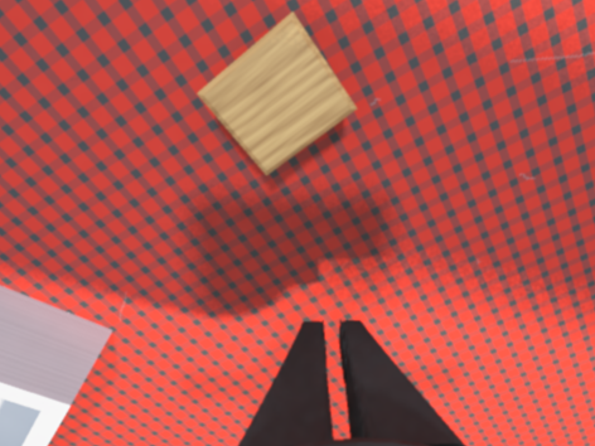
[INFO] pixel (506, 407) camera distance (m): 0.199
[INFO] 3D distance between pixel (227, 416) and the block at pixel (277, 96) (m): 0.169
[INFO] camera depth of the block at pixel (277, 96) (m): 0.095
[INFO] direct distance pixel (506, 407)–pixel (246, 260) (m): 0.164
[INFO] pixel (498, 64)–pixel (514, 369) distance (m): 0.148
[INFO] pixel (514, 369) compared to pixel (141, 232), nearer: pixel (141, 232)
